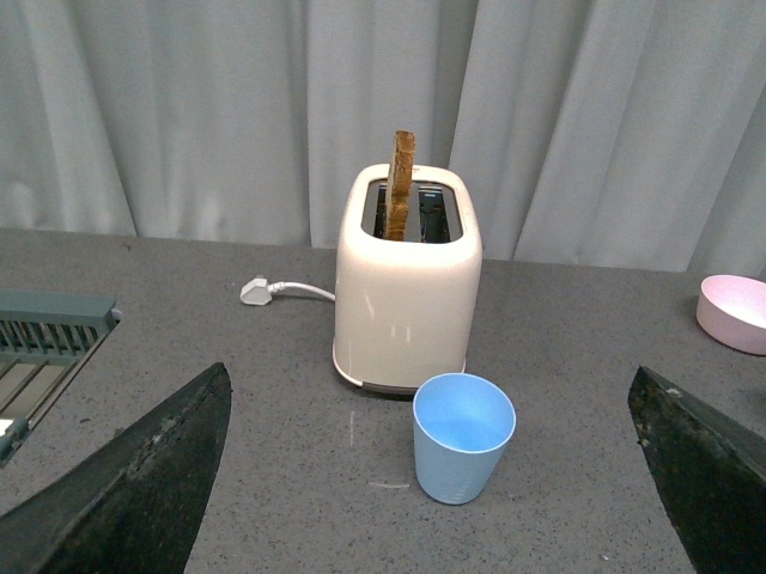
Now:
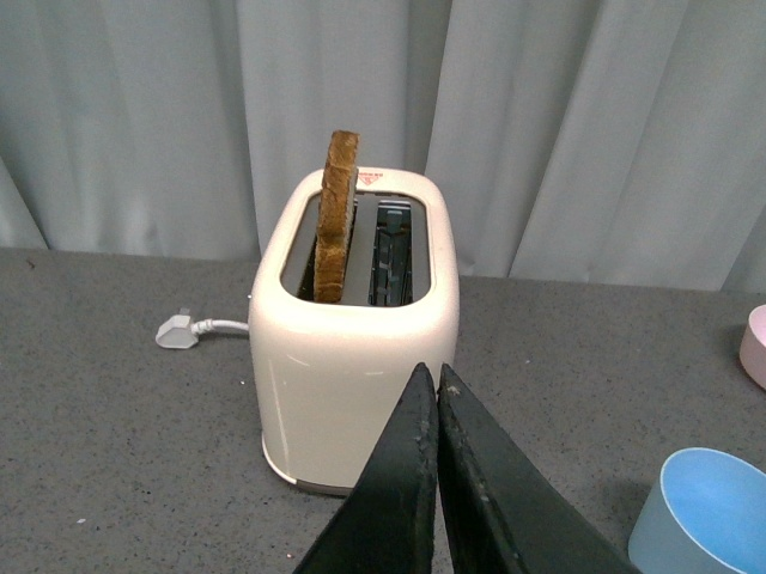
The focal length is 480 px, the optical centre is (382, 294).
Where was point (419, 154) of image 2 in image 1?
[442, 160]
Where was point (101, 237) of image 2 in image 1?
[180, 227]
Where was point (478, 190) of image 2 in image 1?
[488, 187]
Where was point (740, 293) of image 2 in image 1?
[701, 274]
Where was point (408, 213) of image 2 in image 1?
[440, 195]
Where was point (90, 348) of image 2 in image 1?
[187, 304]
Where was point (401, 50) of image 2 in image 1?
[431, 79]
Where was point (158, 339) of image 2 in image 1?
[242, 296]
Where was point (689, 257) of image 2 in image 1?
[659, 242]
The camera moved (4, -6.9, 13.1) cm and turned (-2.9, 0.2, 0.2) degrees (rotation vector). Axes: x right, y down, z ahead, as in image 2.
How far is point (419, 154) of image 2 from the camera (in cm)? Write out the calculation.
Match in image 1: (442, 160)
Lens distortion: small
With the camera's turn undone = (442, 160) rotated by (2.9, -0.2, -0.2) degrees = (441, 133)
Shift in x = 441 − 419 = 22 px
Pixels from centre = 441 − 382 = 59 px
Depth = (focal length × move right − pixels from centre × move ahead) ÷ shift = (480 × 4 − 59 × 13.1) ÷ 22 = (1920 − 772.9) ÷ 22 = 1147.1 ÷ 22 = 52.1 cm
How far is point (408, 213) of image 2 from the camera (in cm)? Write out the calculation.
Match in image 1: (440, 195)
Lens distortion: small
With the camera's turn undone = (440, 195) rotated by (2.9, -0.2, -0.2) degrees = (439, 169)
Shift in y = 169 − 213 = -44 px
Pixels from centre = 169 − 294 = -125 px
Depth = (focal length × move down − pixels from centre × move ahead) ÷ shift = (480 × (-6.9) − (-125) × 13.1) ÷ (-44) = (-3312 − (-1637.5)) ÷ (-44) = -1674.5 ÷ (-44) = 38.1 cm
